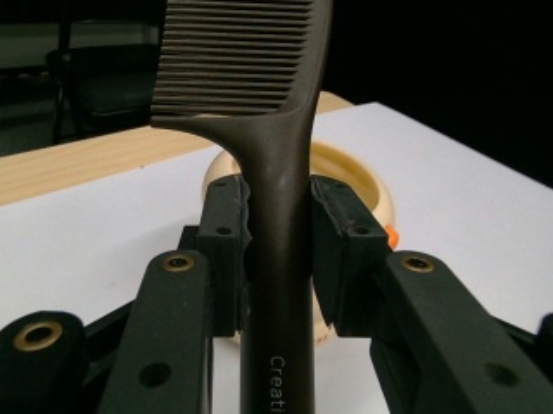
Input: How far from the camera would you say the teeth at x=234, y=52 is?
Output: 0.104 m.
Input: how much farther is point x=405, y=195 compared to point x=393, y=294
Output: 0.323 m.
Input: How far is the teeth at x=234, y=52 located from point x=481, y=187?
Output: 0.417 m.
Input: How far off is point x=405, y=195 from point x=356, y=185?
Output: 0.193 m.
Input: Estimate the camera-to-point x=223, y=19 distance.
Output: 0.106 m.
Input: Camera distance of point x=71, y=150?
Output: 0.366 m.
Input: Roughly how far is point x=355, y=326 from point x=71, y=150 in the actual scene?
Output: 0.370 m.
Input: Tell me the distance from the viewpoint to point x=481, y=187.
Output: 0.442 m.
